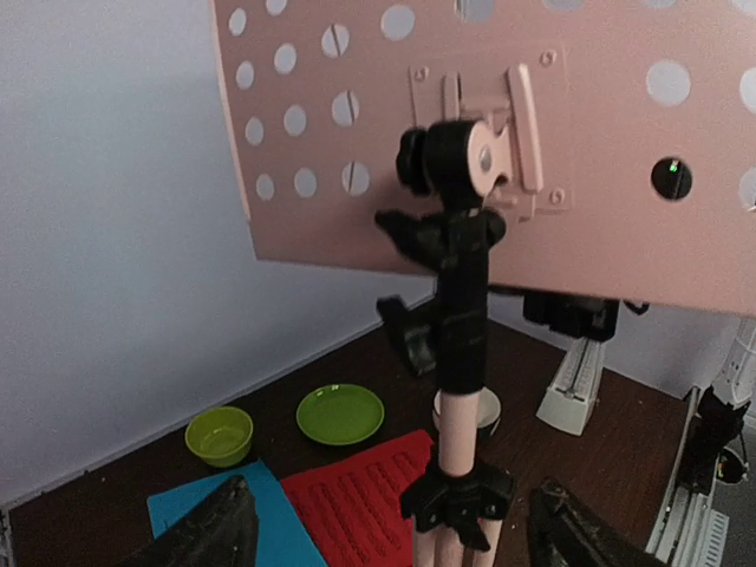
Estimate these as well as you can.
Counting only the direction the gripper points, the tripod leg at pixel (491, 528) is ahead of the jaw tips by 2 inches.
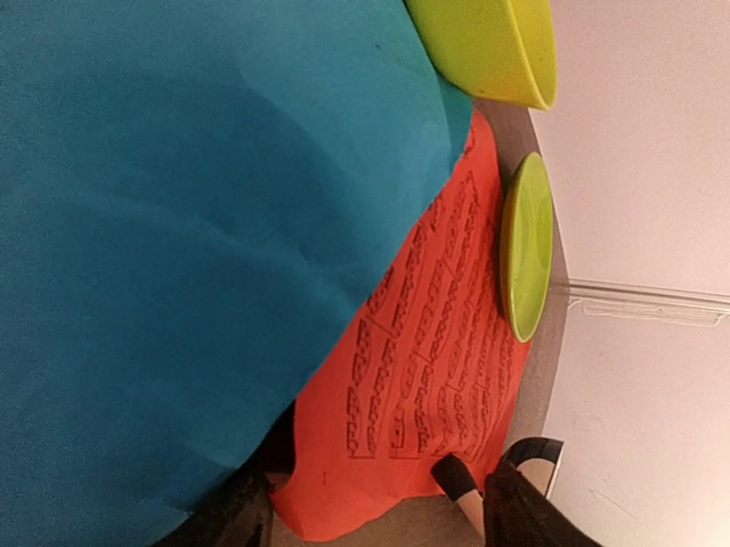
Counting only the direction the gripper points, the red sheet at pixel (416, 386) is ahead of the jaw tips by 3 inches.
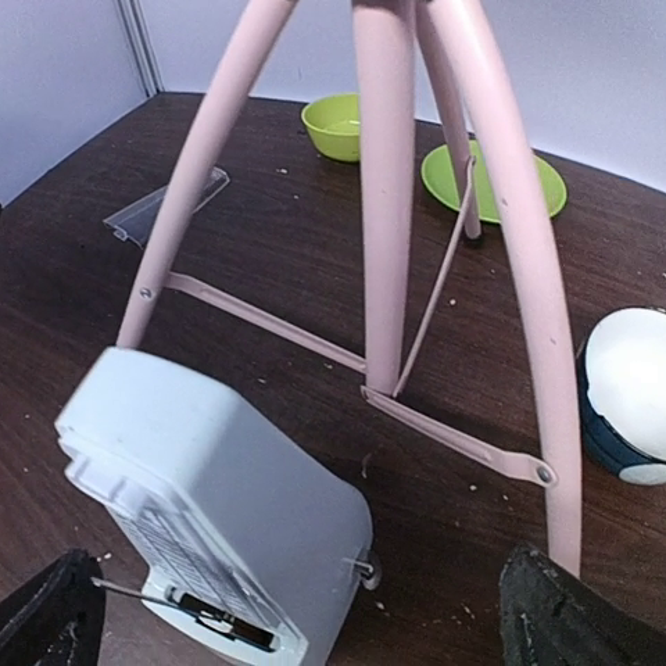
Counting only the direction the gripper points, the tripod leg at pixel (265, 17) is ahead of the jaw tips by 3 inches.
